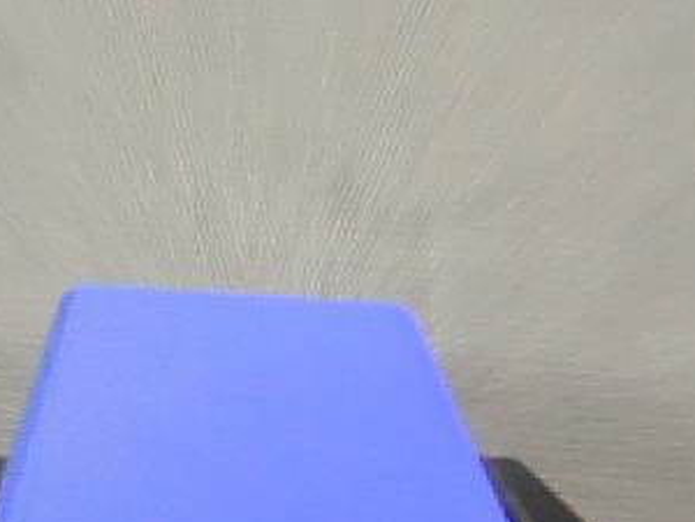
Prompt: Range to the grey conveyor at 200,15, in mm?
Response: About 285mm

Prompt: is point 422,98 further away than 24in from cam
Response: No

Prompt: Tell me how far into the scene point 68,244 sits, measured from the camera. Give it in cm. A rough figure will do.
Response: About 28cm

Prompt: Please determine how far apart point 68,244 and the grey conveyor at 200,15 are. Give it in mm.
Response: About 66mm

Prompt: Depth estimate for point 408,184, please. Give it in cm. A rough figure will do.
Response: About 29cm

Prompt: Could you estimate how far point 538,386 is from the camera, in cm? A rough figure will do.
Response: About 29cm

